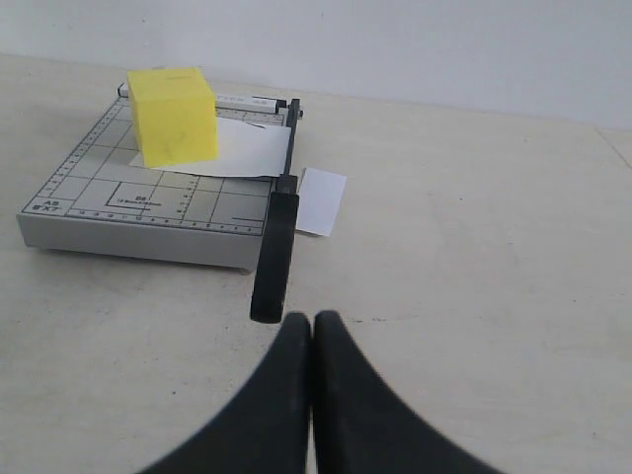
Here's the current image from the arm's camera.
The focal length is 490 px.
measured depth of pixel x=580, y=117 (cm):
66
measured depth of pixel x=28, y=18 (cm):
62
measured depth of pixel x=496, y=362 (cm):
33
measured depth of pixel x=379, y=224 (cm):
44
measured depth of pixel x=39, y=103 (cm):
55
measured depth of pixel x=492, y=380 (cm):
32
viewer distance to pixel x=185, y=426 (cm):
27
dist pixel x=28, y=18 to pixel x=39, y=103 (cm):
15
